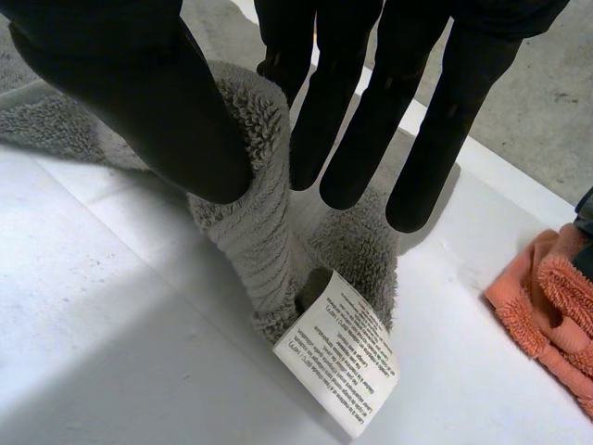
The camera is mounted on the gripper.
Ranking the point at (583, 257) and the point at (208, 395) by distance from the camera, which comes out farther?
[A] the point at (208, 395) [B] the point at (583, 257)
B

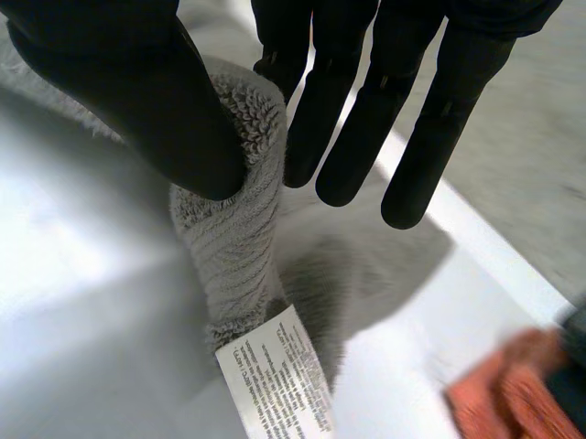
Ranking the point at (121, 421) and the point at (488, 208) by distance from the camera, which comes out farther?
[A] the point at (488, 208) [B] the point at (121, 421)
A

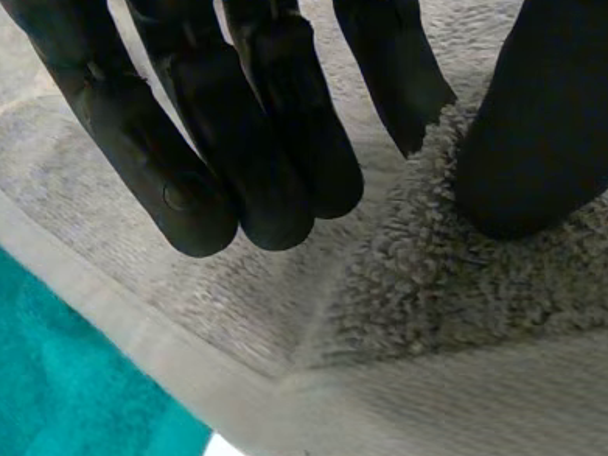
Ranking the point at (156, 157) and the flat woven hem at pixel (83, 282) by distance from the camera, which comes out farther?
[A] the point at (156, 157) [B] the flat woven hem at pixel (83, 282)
B

